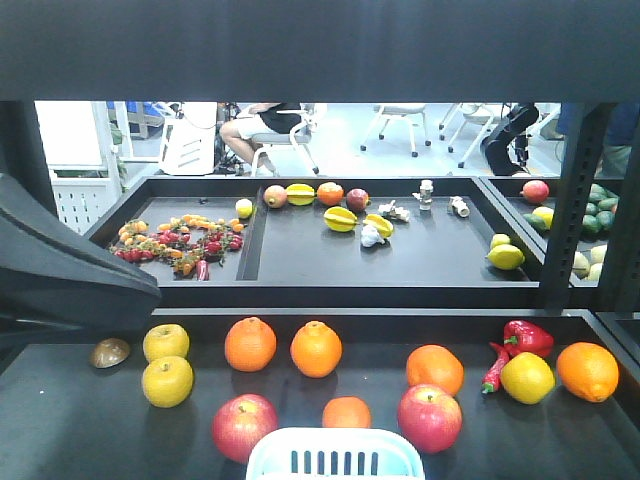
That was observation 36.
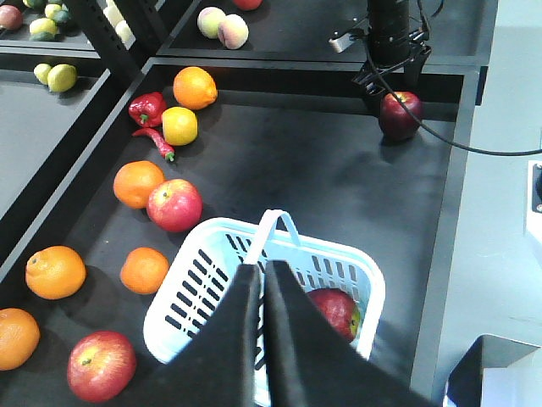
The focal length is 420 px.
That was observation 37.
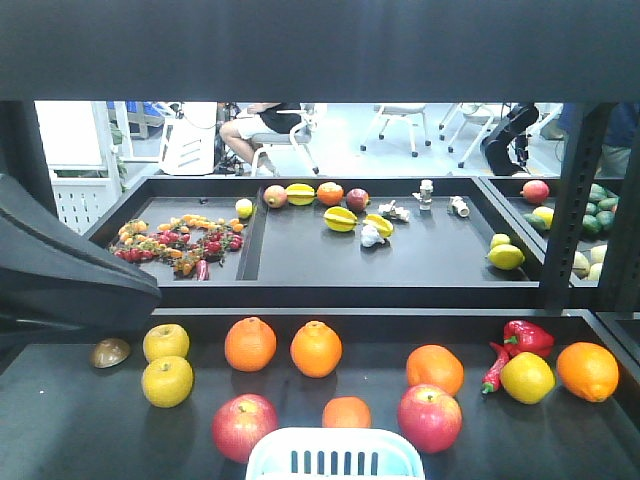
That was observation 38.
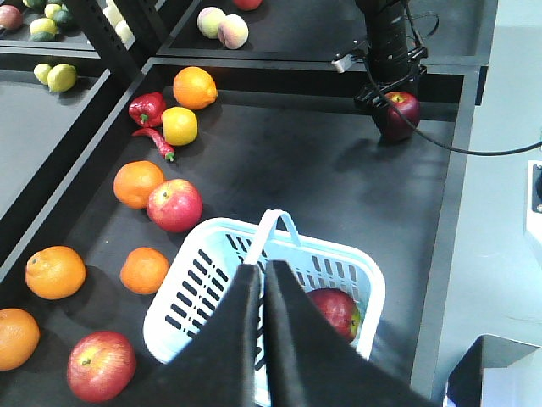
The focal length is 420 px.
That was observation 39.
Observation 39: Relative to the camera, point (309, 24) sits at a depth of 1065 millimetres.
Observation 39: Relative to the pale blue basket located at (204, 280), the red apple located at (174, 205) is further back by 115 millimetres.
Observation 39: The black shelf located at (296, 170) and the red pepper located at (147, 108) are 380 millimetres apart.
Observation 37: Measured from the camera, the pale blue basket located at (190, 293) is 584 millimetres away.
